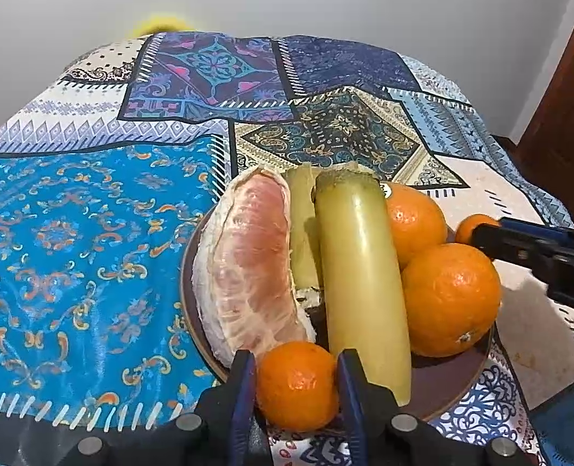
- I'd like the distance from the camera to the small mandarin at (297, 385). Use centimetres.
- Looks like 11.1 cm.
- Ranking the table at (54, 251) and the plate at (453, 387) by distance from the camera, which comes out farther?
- The table.
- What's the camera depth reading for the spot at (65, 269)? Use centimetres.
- That's 17.4 cm.
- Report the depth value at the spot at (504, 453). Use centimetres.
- The depth is 5.3 cm.
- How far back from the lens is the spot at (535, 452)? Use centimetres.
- The camera is 13.0 cm from the spot at (535, 452).
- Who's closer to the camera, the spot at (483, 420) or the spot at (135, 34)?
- Going with the spot at (483, 420).
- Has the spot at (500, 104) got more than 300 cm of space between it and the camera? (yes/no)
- no
